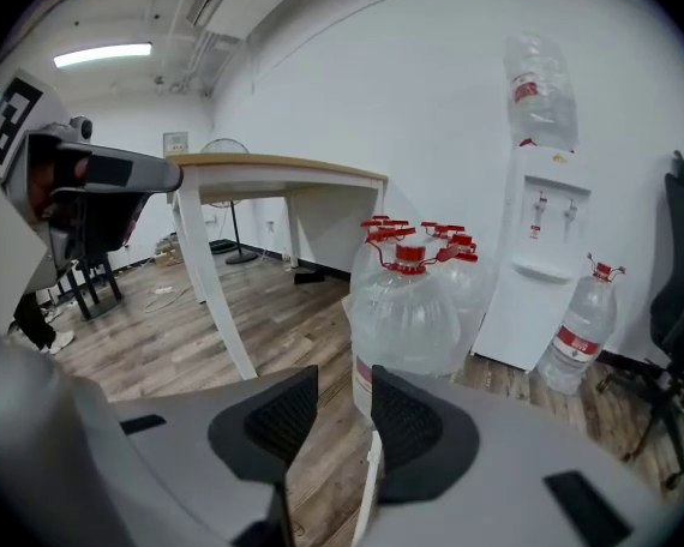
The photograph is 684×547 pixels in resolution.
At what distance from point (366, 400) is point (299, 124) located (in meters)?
1.760

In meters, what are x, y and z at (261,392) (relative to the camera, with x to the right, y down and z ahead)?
(-0.038, 0.055, 0.070)

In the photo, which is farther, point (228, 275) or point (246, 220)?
point (246, 220)

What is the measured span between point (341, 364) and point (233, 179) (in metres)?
0.726

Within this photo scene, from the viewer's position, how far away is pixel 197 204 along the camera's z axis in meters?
0.360

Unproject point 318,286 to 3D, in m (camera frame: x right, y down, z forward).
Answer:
(-0.176, 0.095, 1.349)

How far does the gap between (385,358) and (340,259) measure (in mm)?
1077

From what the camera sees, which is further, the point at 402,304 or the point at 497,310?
the point at 497,310

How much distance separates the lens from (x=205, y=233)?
0.395m

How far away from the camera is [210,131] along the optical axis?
92.20 inches

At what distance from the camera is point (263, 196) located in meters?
1.309

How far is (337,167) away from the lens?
653mm

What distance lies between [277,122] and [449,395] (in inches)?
79.01

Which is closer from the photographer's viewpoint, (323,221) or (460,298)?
(460,298)

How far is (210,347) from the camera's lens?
0.737 meters

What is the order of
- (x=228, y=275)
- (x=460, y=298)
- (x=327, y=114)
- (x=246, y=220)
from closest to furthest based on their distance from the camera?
(x=460, y=298) → (x=327, y=114) → (x=228, y=275) → (x=246, y=220)

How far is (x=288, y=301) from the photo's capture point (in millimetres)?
1144

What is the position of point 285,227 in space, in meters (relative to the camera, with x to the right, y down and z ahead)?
(-0.566, -0.459, 1.736)

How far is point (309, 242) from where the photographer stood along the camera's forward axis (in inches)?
61.13

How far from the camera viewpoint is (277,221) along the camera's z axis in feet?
5.834

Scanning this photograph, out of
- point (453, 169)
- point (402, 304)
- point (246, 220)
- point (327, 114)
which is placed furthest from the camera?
point (246, 220)

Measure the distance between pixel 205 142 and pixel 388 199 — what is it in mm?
3522

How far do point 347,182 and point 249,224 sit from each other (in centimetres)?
194.9
